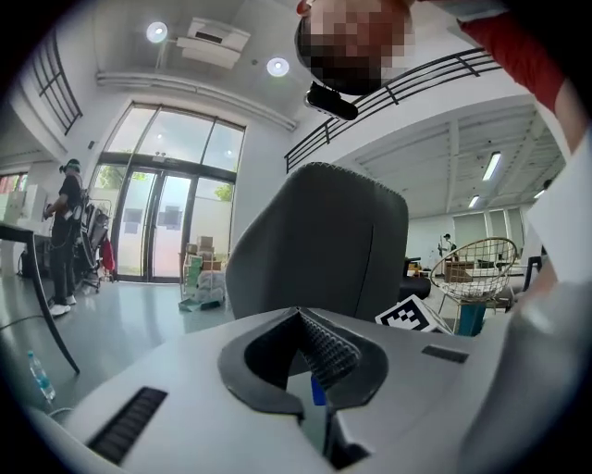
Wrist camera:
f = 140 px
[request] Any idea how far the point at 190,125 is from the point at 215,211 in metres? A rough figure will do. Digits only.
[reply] 2.4
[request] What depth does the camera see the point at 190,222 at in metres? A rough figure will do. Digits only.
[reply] 2.5
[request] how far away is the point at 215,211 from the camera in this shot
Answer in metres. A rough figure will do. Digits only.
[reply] 2.8
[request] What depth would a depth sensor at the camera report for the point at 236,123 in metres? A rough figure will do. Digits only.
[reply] 3.1
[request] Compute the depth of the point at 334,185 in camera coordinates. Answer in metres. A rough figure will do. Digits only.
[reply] 0.2
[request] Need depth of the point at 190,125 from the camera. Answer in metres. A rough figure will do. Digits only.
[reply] 2.4
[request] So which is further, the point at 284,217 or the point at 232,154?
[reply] point at 232,154
